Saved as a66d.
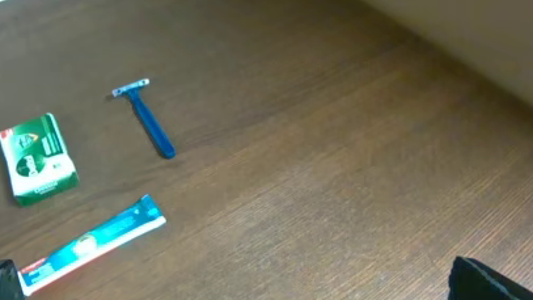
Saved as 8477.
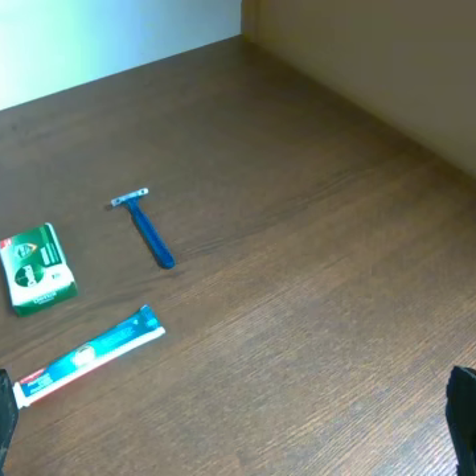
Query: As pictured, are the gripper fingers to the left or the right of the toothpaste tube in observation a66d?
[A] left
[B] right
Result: [B] right
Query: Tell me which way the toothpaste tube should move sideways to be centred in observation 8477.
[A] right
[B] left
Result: [A] right
